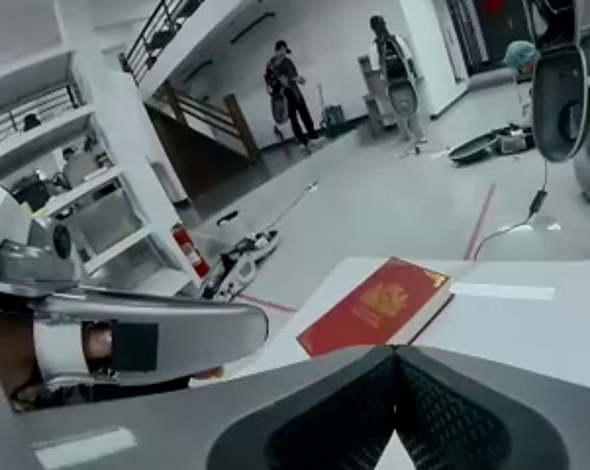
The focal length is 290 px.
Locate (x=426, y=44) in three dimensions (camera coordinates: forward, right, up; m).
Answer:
(3.661, 1.857, 2.964)

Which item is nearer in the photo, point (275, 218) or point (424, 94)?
point (275, 218)

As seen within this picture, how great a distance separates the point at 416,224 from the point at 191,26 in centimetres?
504.8

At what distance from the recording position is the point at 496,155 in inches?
73.18

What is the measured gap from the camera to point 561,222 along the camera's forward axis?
0.976 metres

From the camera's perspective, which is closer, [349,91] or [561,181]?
[561,181]

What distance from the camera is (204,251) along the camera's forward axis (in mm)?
2727

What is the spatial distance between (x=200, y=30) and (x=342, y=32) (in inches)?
91.09

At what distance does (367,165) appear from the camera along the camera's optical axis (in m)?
3.105

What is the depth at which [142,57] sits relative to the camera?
608.6 cm

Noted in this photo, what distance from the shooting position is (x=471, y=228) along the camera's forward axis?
1326 mm

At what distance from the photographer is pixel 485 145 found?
6.117ft

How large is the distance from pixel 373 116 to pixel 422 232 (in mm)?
3308

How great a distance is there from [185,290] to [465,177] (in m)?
2.269

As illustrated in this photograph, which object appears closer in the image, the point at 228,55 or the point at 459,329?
the point at 459,329

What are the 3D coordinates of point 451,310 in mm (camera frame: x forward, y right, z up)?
(490, 279, -148)

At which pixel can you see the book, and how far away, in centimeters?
(381,300), 54.3 centimeters

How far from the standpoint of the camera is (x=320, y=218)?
2414mm
